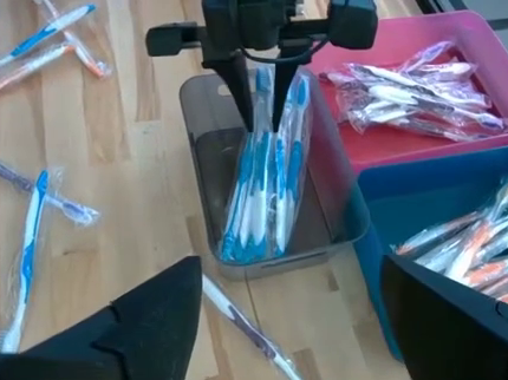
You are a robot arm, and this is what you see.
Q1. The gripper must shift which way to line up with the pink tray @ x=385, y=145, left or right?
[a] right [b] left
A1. a

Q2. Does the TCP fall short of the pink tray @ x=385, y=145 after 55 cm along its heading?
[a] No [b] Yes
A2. a

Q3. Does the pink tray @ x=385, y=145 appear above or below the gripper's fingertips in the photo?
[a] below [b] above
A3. b

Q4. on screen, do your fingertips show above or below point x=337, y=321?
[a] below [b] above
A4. b

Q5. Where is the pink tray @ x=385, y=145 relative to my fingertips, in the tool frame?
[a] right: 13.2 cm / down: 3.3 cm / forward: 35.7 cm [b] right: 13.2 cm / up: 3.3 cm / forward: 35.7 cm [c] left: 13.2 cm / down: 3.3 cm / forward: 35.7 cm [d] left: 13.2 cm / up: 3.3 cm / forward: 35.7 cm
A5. a

